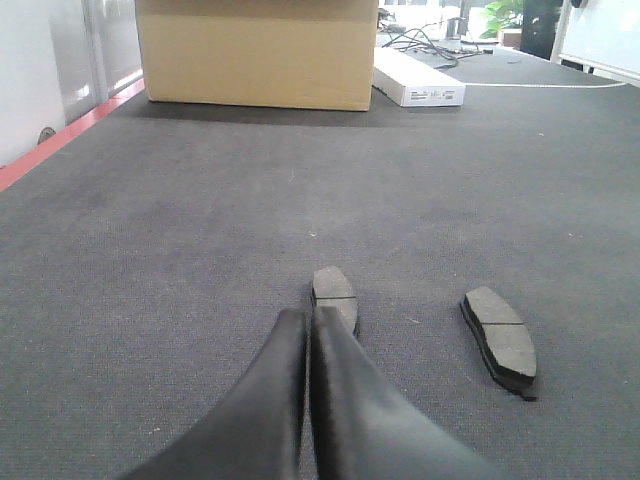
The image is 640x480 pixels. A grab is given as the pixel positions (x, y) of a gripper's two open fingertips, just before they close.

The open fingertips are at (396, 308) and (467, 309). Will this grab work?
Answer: No

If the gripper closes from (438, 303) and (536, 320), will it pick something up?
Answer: Yes

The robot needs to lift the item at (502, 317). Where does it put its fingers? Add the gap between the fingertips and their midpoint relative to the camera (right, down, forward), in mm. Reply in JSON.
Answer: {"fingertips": [[461, 335], [538, 338]], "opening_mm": 58, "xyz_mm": [145, 89, 370]}

